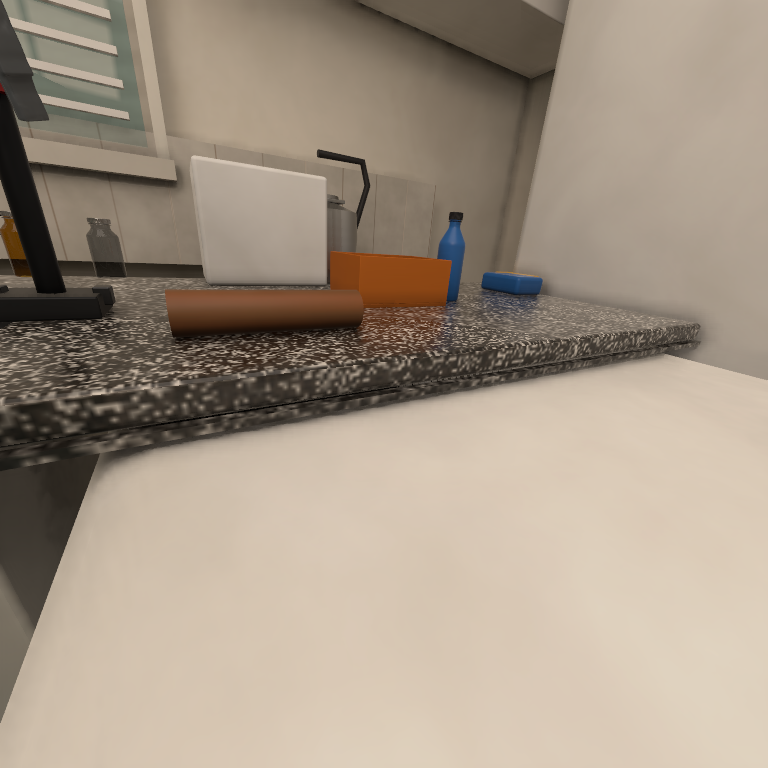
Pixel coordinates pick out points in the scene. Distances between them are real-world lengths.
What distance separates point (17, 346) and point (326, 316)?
321 millimetres

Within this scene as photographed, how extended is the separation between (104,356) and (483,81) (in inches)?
72.39

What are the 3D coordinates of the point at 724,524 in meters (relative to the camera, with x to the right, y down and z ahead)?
(0.256, 0.106, 0.250)

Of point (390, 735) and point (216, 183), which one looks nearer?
point (390, 735)

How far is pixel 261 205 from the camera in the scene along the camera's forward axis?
0.780 m

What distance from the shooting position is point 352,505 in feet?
0.792

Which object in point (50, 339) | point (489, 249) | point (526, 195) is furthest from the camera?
point (489, 249)

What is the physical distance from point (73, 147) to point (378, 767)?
131.1cm

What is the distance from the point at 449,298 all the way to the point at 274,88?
3.219ft

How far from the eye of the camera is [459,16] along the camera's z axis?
115.4 cm

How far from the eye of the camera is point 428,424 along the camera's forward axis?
1.179ft

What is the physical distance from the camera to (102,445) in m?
0.266

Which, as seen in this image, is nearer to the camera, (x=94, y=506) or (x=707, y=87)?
(x=94, y=506)

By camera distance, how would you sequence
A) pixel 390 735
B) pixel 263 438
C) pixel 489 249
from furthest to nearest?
pixel 489 249, pixel 263 438, pixel 390 735

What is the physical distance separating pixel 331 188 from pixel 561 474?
4.154 feet

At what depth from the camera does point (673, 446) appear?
13.86 inches

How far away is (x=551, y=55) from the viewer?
1338mm

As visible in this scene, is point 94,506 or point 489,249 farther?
point 489,249

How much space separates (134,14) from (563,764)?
1.474m

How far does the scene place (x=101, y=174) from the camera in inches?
36.26

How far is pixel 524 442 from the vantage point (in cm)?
33.9

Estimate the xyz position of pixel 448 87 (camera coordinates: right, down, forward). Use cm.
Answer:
(26.8, -123.0, 137.8)

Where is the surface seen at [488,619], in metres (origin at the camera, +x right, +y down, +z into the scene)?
(0.054, 0.123, 0.173)
